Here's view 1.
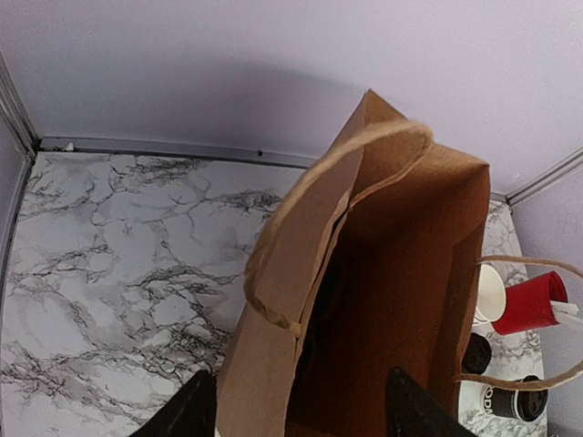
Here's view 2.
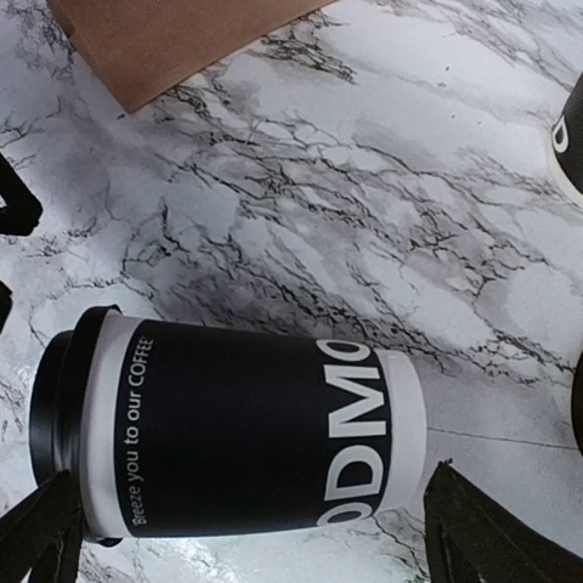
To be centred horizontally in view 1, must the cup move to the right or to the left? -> Left.
